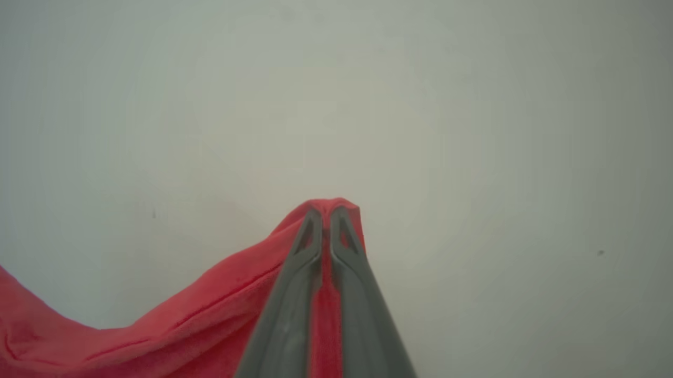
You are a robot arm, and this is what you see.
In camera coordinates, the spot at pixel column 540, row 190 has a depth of 37.4 cm.
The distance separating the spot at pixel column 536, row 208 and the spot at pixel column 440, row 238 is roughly 14.4 cm.
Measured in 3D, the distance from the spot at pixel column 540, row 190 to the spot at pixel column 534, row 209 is 3.0 cm.
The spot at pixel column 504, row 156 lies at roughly 38.7 cm from the camera.
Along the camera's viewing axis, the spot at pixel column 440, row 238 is 43.1 cm out.
